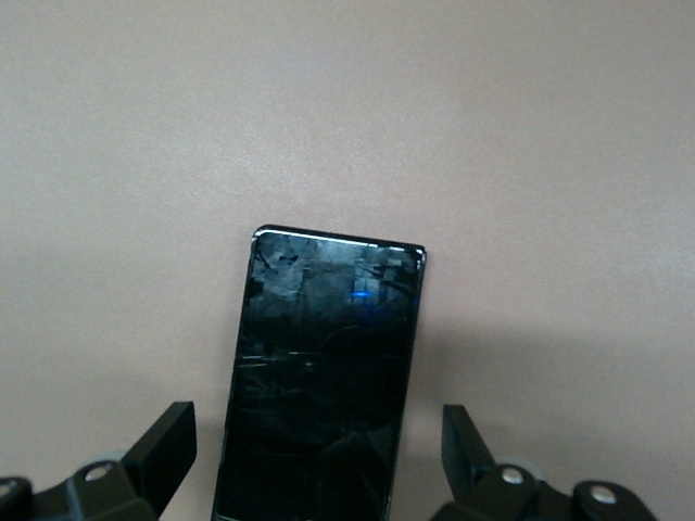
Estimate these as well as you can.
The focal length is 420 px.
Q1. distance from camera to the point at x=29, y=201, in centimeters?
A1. Its depth is about 18.6 cm.

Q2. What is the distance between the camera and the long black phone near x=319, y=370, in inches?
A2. About 6.6 in.

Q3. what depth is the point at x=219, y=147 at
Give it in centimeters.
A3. It's roughly 18.2 cm from the lens.

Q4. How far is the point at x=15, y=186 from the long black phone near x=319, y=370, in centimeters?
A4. Just about 15.9 cm.

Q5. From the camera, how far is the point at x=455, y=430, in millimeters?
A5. The point at x=455, y=430 sits about 129 mm away.

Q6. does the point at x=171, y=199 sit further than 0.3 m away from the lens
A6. No.

